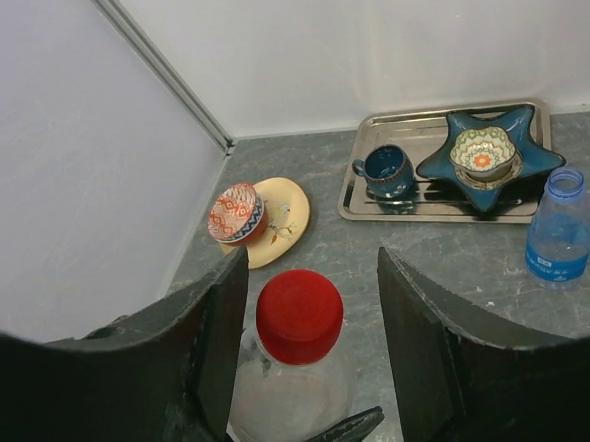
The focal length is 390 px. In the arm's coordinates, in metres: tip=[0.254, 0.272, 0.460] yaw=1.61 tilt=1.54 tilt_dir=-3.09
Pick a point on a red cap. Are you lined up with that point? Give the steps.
Red cap: pixel (298, 311)
Going straight down, the gripper lands at: (467, 428)
Error right in the picture ≈ -0.004 m
Error up in the picture ≈ -0.023 m (measured parallel to the ground, though from here the point appears above the landing spot)
Picture right, in the arm's axes = (cos(yaw), sin(yaw)) = (cos(1.61), sin(1.61)) = (-0.039, 0.999)
Picture up, in the arm's axes = (-sin(yaw), cos(yaw)) = (-0.999, -0.039)
Move = error right * picture right + error up * picture up = -0.004 * (-0.039, 0.999) + (-0.023) * (-0.999, -0.039) = (0.023, -0.003) m
Target = tip + move = (0.254, 0.272) + (0.023, -0.003) = (0.277, 0.269) m
Length of the move = sqrt(0.023^2 + (-0.003)^2) = 0.023 m
Lined up (within 0.02 m)? 0.023 >= 0.02, so no
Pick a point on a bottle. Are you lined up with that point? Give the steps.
Bottle: pixel (563, 224)
Going straight down, the gripper lands at: (467, 428)
Error right in the picture ≈ 0.152 m
Error up in the picture ≈ 0.150 m
Picture right, in the arm's axes = (cos(yaw), sin(yaw)) = (cos(1.61), sin(1.61)) = (-0.039, 0.999)
Picture up, in the arm's axes = (-sin(yaw), cos(yaw)) = (-0.999, -0.039)
Move = error right * picture right + error up * picture up = 0.152 * (-0.039, 0.999) + 0.150 * (-0.999, -0.039) = (-0.156, 0.146) m
Target = tip + move = (0.254, 0.272) + (-0.156, 0.146) = (0.098, 0.418) m
Length of the move = sqrt((-0.156)^2 + 0.146^2) = 0.214 m
Lined up (within 0.02 m)? 0.214 >= 0.02, so no
